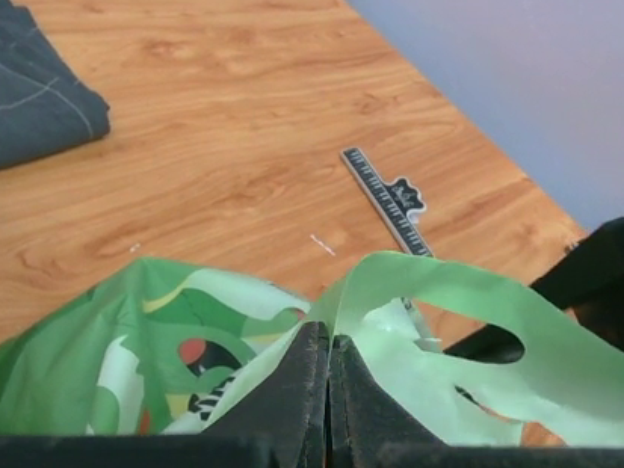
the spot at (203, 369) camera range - 278 mm
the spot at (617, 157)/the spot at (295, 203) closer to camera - The spot at (295, 203)
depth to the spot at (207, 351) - 285 mm
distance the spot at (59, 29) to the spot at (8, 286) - 283 mm
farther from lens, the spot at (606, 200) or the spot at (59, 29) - The spot at (606, 200)
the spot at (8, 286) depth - 354 mm
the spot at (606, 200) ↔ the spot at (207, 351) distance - 633 mm
